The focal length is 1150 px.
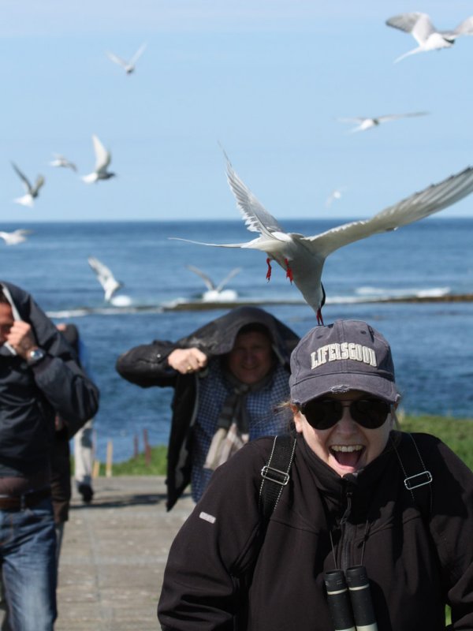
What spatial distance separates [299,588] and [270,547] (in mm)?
114

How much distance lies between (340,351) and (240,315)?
2.71 metres

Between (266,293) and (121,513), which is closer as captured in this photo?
(121,513)

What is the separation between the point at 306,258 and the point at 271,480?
1688 millimetres

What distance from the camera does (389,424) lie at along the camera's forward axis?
2.79m

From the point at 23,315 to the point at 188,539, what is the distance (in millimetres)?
2488

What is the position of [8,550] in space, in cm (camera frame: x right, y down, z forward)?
(-93, 96, 467)

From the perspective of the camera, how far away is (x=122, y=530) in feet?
31.5

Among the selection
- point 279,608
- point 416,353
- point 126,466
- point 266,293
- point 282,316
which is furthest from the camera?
point 266,293

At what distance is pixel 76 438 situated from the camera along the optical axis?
11031 mm

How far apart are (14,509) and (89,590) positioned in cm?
303

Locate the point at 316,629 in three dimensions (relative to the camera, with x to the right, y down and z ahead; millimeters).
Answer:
(184, 724, 2646)

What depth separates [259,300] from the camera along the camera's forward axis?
61.5 metres

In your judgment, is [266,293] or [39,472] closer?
[39,472]

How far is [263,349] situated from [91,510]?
558 cm

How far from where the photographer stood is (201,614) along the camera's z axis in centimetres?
272

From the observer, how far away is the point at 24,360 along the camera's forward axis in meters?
4.84

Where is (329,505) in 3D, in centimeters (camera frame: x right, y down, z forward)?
(22, 45, 272)

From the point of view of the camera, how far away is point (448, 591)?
2.71 m

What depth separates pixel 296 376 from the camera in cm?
282

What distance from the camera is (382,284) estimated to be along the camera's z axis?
77.2 m

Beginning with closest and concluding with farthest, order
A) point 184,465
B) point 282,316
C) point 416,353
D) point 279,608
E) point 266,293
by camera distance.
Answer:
1. point 279,608
2. point 184,465
3. point 416,353
4. point 282,316
5. point 266,293

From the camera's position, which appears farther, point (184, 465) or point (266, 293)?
point (266, 293)
